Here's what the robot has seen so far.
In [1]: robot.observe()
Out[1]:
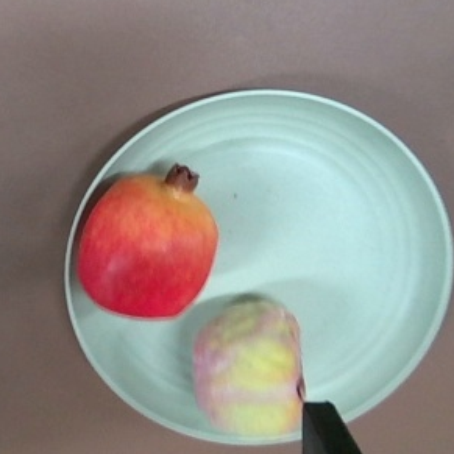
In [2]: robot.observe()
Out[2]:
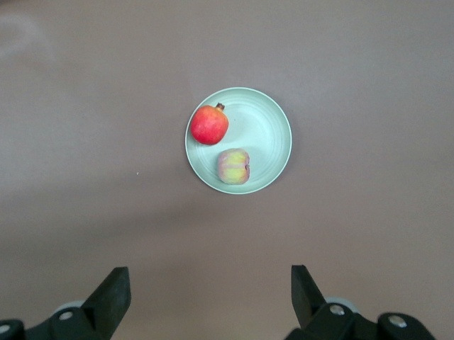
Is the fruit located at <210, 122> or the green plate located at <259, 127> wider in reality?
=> green plate
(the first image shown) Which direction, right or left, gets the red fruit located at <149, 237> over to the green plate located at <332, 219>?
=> right
